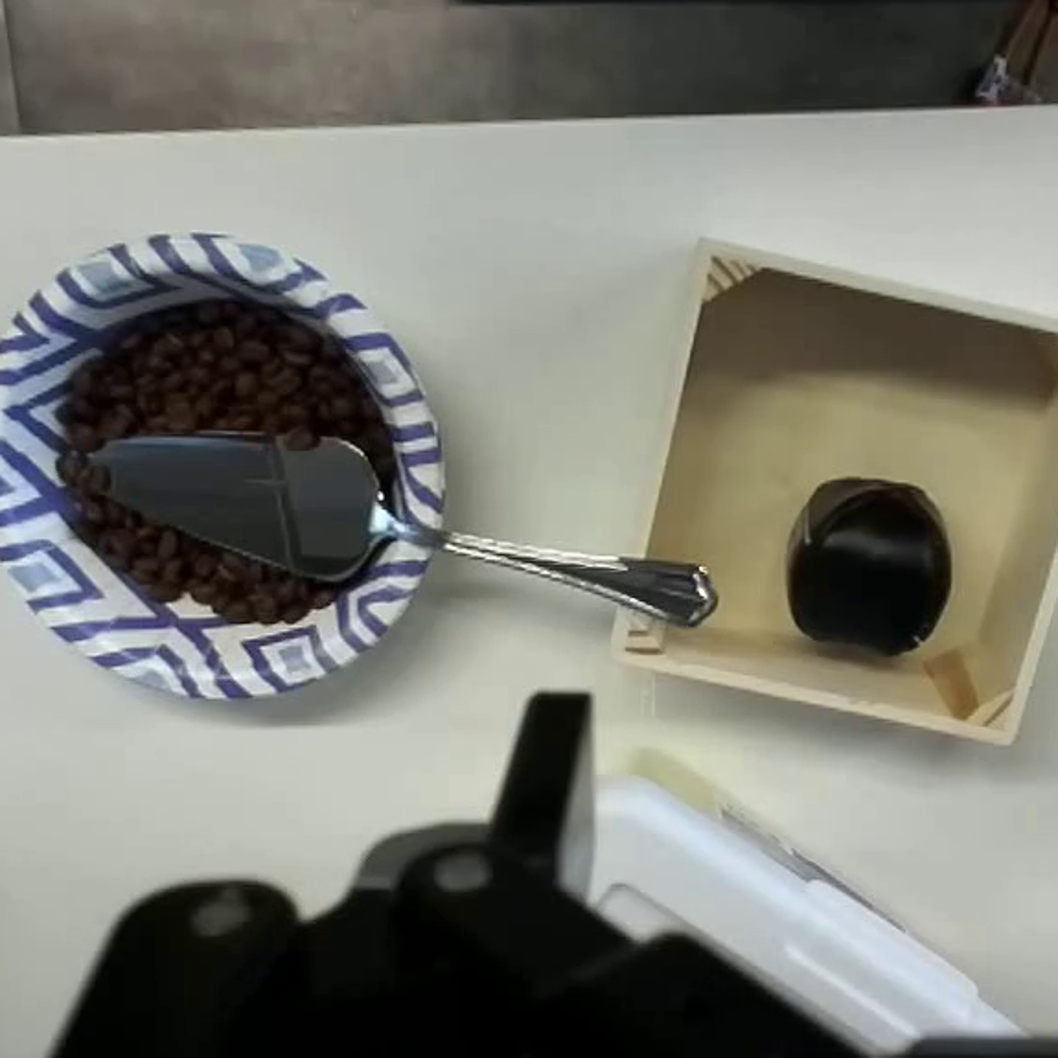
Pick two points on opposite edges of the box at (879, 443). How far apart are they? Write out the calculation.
True size: about 14.4 cm
Edge pixels: (820, 706), (914, 291)
Size in the image = sqrt((914 - 820)^2 + (706 - 291)^2) = 426 px
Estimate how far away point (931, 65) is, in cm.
125.5
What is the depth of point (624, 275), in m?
0.454
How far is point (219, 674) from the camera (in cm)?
45.1
